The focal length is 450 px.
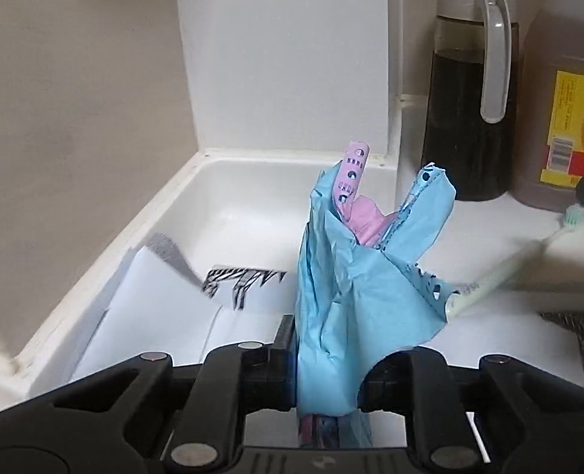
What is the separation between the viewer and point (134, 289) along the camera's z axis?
20.9 cm

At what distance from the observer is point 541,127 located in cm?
29.8

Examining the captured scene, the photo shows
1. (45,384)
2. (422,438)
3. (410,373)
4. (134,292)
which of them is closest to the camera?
(422,438)

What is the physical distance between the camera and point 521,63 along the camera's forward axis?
0.981 ft

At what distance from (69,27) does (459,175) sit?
0.305m

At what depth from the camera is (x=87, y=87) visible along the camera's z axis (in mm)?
230

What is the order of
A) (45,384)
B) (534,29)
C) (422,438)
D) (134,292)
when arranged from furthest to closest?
(534,29)
(134,292)
(45,384)
(422,438)

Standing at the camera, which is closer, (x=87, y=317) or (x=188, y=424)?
(x=188, y=424)

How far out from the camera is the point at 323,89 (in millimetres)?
307

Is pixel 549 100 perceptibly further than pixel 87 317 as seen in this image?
Yes

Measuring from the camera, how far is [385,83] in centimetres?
29.4

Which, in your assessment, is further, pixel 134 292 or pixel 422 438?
pixel 134 292

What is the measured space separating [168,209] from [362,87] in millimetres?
157

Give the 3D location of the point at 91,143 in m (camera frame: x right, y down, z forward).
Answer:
(-0.116, -0.053, 0.234)

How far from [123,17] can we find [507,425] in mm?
296

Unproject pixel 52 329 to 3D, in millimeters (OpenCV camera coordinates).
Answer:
(-111, 42, 181)

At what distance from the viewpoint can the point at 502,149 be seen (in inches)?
12.93

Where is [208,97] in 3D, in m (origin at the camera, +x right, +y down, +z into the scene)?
(-0.066, -0.107, 0.329)

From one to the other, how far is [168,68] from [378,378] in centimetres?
28.1

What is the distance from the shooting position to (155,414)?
82 mm

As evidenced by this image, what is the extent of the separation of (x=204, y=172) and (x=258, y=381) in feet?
0.796

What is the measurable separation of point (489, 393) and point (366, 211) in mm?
78

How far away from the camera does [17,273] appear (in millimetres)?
178
